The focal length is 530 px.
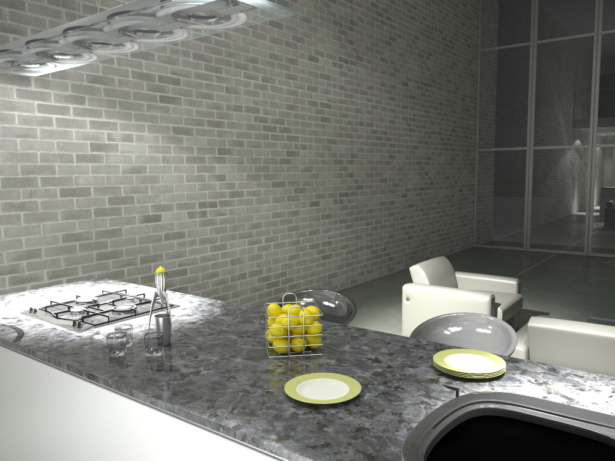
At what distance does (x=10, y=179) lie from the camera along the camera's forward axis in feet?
12.2

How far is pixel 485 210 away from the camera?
35.9 feet

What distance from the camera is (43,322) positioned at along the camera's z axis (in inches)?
88.4

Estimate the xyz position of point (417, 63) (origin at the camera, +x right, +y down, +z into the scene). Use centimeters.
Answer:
(178, -270, 864)

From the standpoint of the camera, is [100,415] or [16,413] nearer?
[100,415]

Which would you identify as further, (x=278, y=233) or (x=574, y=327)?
(x=278, y=233)

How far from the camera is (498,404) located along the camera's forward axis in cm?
143

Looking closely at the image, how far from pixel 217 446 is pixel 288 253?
4927mm

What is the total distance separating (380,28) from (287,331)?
6.70 metres

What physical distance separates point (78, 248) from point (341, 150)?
3.83 meters

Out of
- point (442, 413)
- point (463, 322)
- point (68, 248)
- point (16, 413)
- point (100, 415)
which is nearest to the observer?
point (442, 413)

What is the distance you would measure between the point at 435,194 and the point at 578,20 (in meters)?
4.08

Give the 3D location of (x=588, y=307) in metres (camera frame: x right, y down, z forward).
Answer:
(3.26, 0.90, 6.18)

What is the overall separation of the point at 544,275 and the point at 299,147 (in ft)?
14.6

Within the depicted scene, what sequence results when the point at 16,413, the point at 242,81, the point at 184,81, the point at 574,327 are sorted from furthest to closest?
the point at 242,81 > the point at 184,81 > the point at 574,327 > the point at 16,413

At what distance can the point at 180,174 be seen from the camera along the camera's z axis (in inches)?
194

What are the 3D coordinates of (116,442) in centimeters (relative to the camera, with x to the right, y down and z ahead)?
(-58, 64, 162)

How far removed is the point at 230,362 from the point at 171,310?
779mm

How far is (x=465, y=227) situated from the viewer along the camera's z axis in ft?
35.4

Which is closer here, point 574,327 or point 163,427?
point 163,427

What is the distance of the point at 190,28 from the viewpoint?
1626 millimetres

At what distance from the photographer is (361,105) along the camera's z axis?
735 centimetres

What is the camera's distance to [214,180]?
17.3 feet
